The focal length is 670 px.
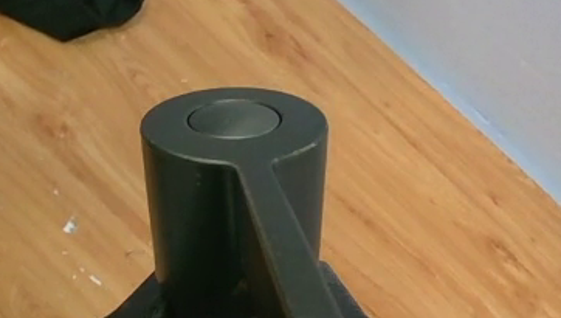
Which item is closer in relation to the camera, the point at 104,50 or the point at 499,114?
the point at 104,50

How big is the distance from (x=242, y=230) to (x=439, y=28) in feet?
2.348

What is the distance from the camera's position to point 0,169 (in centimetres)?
44.0

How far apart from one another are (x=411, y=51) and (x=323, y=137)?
0.717 metres

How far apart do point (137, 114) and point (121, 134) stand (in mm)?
27

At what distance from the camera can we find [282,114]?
110 mm

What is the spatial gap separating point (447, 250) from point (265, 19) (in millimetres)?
300

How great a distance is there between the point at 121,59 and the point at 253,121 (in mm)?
477

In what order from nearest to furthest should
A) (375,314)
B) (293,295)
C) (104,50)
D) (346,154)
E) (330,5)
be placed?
(293,295) < (375,314) < (104,50) < (346,154) < (330,5)

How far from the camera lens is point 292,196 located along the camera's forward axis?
0.325 feet

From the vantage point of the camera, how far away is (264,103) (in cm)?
11.3

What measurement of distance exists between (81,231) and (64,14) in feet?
0.629

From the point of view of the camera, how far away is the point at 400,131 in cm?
69.5

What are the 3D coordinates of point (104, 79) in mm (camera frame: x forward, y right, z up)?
(538, -141, 63)

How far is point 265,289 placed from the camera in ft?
0.284

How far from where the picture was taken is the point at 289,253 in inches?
3.28

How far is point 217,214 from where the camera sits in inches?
3.85

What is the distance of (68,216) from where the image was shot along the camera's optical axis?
0.442 m

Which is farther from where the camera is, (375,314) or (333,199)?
(333,199)

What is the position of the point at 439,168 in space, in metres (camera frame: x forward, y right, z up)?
(0.687, 0.163, -0.010)

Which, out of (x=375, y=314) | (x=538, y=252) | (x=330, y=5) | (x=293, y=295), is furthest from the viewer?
(x=330, y=5)

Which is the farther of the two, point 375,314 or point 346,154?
point 346,154

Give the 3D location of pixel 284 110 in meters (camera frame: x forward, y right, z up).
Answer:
(0.111, 0.001, 0.008)
